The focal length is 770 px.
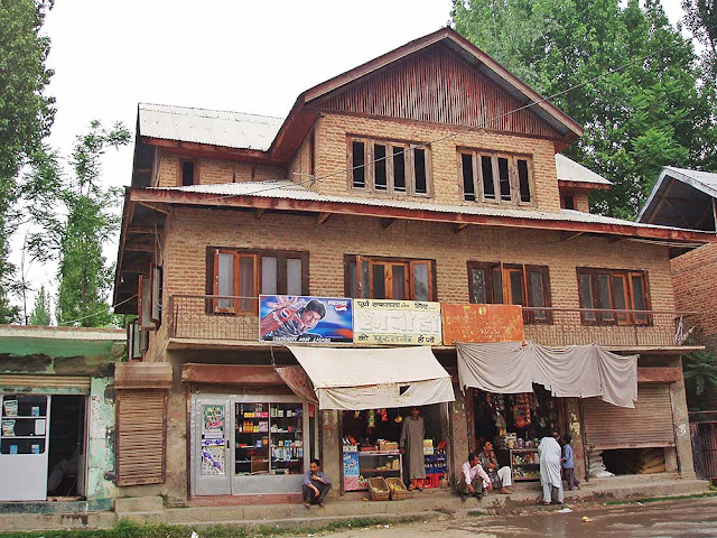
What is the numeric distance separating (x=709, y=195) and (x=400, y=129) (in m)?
12.3

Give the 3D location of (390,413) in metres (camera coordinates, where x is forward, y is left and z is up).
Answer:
(19.50, -0.81, -3.65)

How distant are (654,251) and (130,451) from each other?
48.7ft

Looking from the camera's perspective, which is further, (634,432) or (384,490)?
(634,432)

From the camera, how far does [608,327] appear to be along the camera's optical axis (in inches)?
797

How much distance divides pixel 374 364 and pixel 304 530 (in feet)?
11.9

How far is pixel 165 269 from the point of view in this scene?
16.9m

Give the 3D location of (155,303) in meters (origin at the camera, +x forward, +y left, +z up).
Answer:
(17.28, 4.57, -0.77)

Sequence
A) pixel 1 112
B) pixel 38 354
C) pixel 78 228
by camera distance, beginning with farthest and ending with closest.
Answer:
pixel 78 228 → pixel 1 112 → pixel 38 354

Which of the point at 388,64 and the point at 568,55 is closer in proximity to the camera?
the point at 388,64

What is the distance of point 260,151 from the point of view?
69.7 ft

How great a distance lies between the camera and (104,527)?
14547 mm

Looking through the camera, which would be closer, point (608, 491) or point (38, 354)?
point (38, 354)

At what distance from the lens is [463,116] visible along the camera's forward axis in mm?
20641

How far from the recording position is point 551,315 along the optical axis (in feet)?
65.1

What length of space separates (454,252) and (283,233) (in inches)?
173

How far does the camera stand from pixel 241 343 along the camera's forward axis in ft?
52.4

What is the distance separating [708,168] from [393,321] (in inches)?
1080

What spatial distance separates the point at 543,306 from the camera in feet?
65.5

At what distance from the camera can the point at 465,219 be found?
18.2 metres

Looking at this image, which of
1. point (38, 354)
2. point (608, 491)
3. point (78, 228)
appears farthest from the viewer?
point (78, 228)

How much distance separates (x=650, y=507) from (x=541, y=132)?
10131mm

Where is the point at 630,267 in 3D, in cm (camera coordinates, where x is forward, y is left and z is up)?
(2109, -746, 5)
